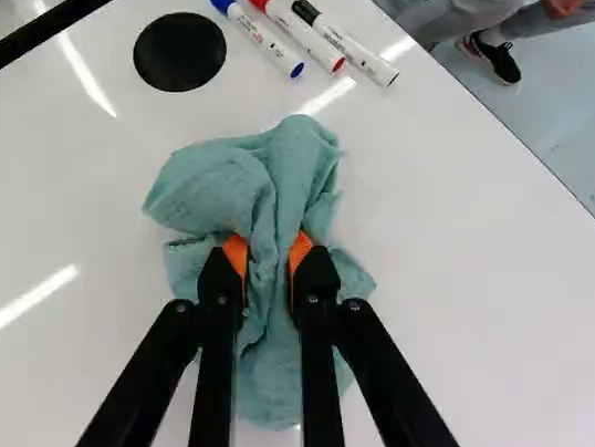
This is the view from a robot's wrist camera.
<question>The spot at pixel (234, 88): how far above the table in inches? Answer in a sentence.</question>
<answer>Its height is 0.0in.</answer>
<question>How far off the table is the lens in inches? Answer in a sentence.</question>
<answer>It's 8.6in up.</answer>
